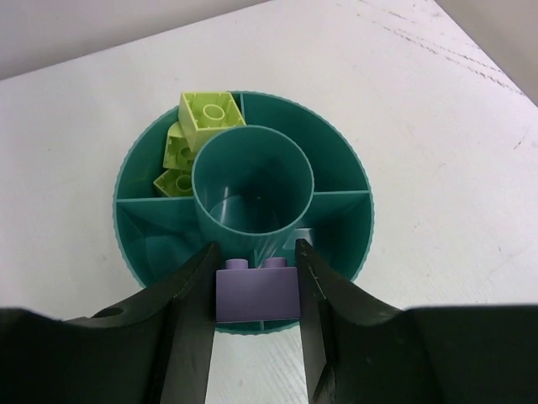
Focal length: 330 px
Suppose a fan blew on the round teal dish at (157, 227) from the side that faces away from the centre of the picture. Which way would it get pushed, left or right?
=> Right
Which wording, farther from or closer to, turns 'the central cup is ___ the lens than the purple lego at (255, 294)' into a correct statement?
=> Farther from
First claim: the purple lego at (255, 294) is not nearer the camera than the central cup. Second claim: the central cup is not nearer the camera than the purple lego at (255, 294). Which is mistaken, the second claim or the first claim?
=> The first claim
Where should a robot be, left or right of the round teal dish at (157, 227), to push it away from the side edge of the picture it's nearest?
=> Left
